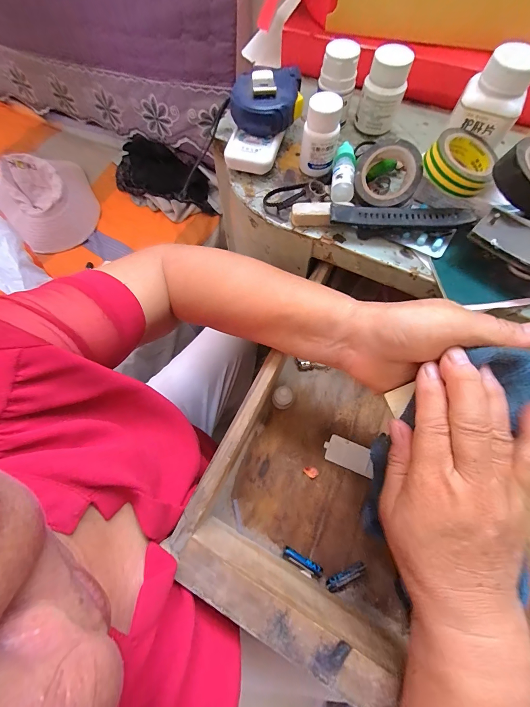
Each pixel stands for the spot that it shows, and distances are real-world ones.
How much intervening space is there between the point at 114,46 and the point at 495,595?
1026mm

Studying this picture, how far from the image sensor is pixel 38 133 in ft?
2.81

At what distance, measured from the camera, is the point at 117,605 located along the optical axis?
18.8 centimetres

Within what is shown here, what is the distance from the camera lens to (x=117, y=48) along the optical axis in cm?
62.0

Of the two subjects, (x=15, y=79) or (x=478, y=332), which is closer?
(x=478, y=332)

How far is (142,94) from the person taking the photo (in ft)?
2.22

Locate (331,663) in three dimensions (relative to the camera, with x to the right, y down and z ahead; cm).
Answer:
(4.6, 21.5, 20.6)

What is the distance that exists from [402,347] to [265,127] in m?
0.25

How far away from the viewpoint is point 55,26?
65.9cm

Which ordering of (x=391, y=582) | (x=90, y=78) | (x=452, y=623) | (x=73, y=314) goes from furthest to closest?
(x=90, y=78)
(x=391, y=582)
(x=73, y=314)
(x=452, y=623)

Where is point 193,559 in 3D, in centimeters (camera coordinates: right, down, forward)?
(-5.6, 16.0, 22.8)

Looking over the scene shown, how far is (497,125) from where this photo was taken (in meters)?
0.24

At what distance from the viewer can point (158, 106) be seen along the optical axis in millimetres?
677

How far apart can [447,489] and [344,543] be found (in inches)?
7.23

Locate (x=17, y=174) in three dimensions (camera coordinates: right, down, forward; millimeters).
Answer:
(-613, -442, 703)

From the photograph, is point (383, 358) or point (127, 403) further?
point (127, 403)

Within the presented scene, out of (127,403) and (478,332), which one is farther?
(127,403)

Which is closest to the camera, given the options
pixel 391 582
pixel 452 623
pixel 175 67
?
pixel 452 623

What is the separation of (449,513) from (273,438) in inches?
7.75

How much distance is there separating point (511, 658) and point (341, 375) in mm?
246

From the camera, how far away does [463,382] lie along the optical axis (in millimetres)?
185

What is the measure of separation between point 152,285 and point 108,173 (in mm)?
739

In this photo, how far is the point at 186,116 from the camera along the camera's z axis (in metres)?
0.68
